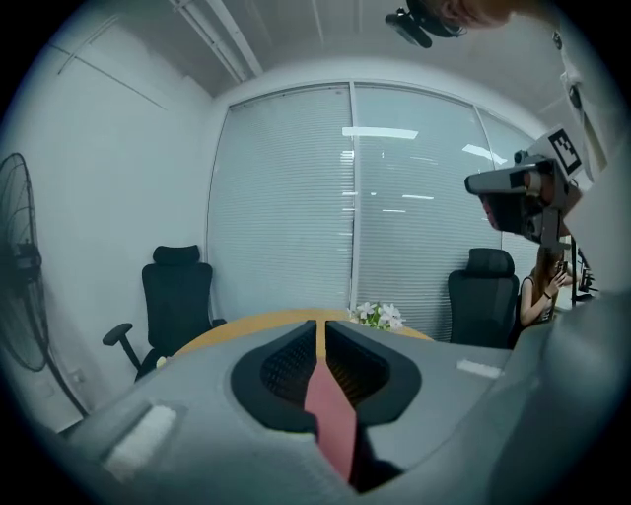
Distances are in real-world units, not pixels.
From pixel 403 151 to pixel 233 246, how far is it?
4.220 feet

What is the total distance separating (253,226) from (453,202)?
4.223ft

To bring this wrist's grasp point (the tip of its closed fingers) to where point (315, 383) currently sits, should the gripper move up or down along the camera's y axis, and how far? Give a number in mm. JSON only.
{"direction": "down", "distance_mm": 327}

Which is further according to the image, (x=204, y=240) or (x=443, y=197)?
(x=204, y=240)

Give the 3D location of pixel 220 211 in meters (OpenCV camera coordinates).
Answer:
(-0.713, -0.285, 0.965)

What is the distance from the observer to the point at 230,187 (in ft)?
3.098

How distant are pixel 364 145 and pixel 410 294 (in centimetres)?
95.3

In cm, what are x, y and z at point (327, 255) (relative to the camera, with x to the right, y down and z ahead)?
(6.2, 3.4, 86.1)

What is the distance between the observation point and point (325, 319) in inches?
29.44

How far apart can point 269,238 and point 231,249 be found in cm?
31.8

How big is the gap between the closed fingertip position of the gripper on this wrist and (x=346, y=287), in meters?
0.781

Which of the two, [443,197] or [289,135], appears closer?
[443,197]

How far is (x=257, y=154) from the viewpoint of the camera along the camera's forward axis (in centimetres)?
90.2

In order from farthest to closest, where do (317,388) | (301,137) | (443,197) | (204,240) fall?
1. (204,240)
2. (301,137)
3. (443,197)
4. (317,388)

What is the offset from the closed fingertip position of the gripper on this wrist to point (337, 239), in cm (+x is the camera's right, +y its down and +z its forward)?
(11.0, -11.7, 73.7)

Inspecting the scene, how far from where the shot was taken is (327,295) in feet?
2.870

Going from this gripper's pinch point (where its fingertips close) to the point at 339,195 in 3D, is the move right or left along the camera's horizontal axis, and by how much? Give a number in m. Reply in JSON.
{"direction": "right", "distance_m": 0.123}

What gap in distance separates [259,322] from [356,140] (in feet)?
3.858

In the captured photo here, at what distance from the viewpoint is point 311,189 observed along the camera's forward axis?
0.857 meters

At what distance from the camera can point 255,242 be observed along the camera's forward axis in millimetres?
930

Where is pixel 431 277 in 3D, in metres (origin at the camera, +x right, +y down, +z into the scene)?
(0.689, 0.166, 0.761)

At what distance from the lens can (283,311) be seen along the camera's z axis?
2.668ft

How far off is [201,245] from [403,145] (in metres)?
1.588

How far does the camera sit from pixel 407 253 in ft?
2.562

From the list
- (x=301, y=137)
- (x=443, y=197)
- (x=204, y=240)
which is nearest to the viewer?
(x=443, y=197)

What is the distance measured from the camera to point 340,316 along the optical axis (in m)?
0.783

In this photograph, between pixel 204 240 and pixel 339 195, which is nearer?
pixel 339 195
